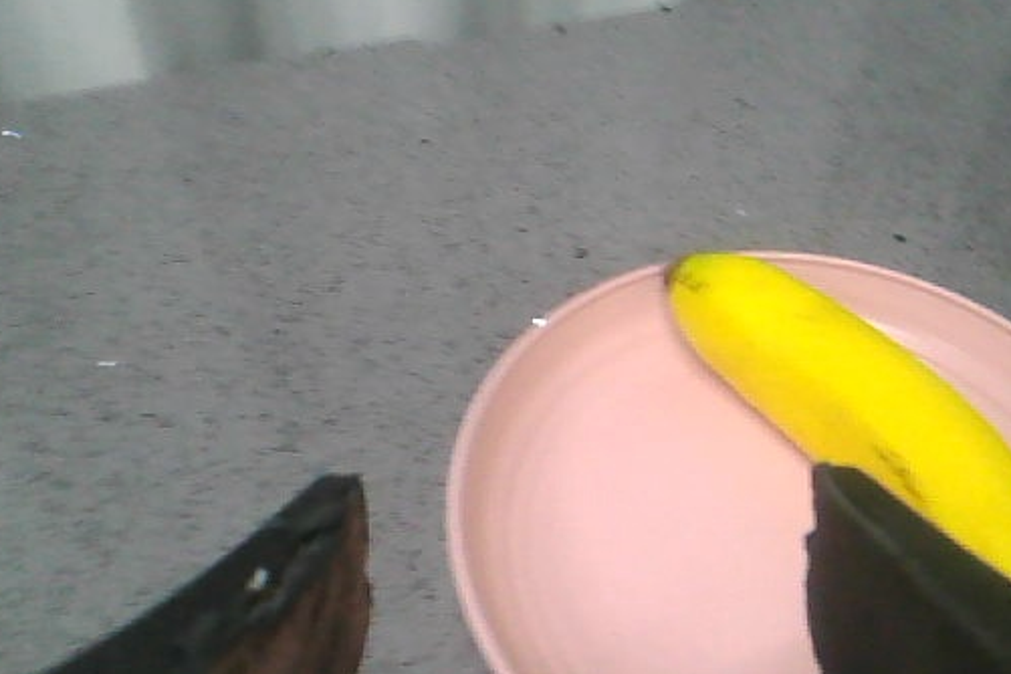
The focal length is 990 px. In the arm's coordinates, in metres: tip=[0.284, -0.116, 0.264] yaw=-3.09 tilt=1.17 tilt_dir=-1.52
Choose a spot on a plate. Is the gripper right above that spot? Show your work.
Plate: at (630, 511)
Going straight down, the gripper lands: below the image
Offset right in the image ≈ 0.023 m
Offset up in the image ≈ 0.116 m
Image right, in the arm's axes = (cos(yaw), sin(yaw)) = (cos(-3.09), sin(-3.09)) = (-0.999, -0.052)
Image up, in the arm's axes = (-sin(yaw), cos(yaw)) = (0.052, -0.999)
Move = offset right * image right + offset up * image up = 0.023 * (-0.999, -0.052) + 0.116 * (0.052, -0.999) = (-0.017, -0.117) m
New position = tip + move = (0.284, -0.116) + (-0.017, -0.117) = (0.267, -0.233) m
Distance to move = sqrt((-0.017)^2 + (-0.117)^2) = 0.118 m
Lined up (within 0.02 m)? 0.118 >= 0.02, so no
